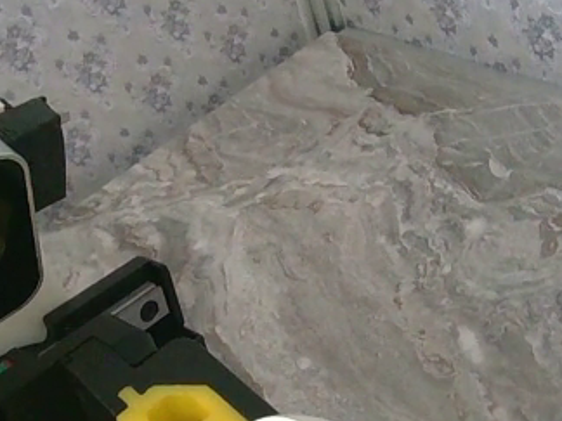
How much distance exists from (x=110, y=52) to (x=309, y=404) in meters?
0.469

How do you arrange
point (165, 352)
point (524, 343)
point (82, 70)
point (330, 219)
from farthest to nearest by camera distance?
1. point (82, 70)
2. point (330, 219)
3. point (524, 343)
4. point (165, 352)

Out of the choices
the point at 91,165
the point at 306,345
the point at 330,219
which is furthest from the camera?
the point at 91,165

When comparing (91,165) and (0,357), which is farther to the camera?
(91,165)

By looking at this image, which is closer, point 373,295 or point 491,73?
point 373,295

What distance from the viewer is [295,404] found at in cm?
46.2

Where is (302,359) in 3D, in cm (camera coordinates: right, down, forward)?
(1.5, 10.8, 48.9)

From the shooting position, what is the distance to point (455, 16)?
0.719m

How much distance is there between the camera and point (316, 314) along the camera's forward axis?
1.693 feet

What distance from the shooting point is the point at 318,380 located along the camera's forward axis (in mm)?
471

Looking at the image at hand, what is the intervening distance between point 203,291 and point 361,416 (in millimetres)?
185

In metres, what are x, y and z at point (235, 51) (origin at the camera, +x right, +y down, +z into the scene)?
(-0.058, -0.197, 0.842)

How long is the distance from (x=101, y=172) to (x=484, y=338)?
50.1 centimetres

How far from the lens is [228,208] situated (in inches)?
25.39

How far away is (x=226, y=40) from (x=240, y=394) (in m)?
0.731

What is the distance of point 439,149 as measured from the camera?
0.618 metres

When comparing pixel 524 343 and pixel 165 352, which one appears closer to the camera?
pixel 165 352

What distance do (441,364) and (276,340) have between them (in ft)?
0.401

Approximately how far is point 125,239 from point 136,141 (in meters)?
0.190

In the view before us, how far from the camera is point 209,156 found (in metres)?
0.722

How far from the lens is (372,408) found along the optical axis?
0.444m

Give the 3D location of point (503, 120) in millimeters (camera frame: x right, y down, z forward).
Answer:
(198, -80, 623)

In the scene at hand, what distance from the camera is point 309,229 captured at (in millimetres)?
589
